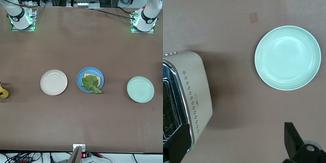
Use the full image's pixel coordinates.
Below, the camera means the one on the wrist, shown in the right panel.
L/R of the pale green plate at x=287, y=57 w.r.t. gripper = right
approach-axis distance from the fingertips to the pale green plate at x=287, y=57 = 13.4 inches
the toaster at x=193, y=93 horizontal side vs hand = left
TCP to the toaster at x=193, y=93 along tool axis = 9.5 inches
